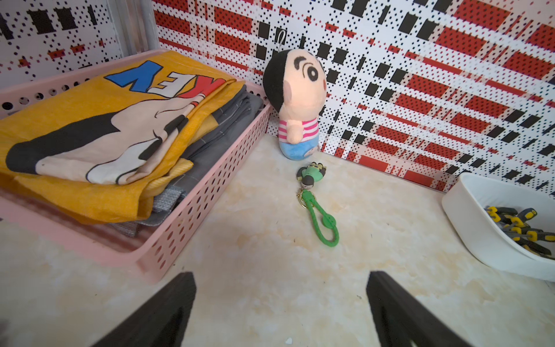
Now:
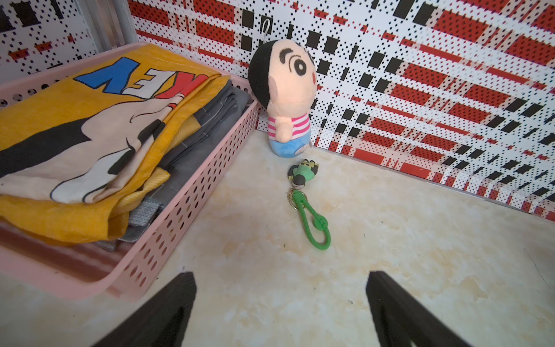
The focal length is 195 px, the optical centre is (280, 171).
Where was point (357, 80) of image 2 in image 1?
[363, 89]
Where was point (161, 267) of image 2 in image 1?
[178, 254]
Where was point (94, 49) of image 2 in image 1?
[120, 54]
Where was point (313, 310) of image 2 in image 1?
[323, 303]
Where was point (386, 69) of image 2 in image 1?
[391, 80]
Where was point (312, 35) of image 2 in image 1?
[322, 46]
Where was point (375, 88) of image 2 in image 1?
[381, 97]
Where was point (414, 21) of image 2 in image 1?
[418, 36]
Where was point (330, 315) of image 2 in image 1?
[340, 308]
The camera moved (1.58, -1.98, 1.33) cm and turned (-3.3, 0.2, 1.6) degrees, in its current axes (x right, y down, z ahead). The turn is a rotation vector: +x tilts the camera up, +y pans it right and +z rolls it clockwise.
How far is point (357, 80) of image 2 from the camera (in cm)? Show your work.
Match in image 1: (363, 89)
Lens distortion: small, but non-square pixels can throw off triangulation
Depth by eye ~ 35.8 cm
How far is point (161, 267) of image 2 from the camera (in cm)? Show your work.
Match in image 1: (178, 254)
Lens distortion: small
With the camera's turn undone = (178, 254) rotated by (3.3, -0.2, -1.6) degrees = (182, 244)
Shift in y = 244 - 267 = -23 px
Pixels from centre = 244 - 171 = 73 px
Depth = (focal length * move down - pixels from centre * move ahead) / shift = (195 * (-1.98) - 73 * 1.33) / (-23) = (-386.1 - 97.09) / (-23) = -483.19 / (-23) = 21.0 cm
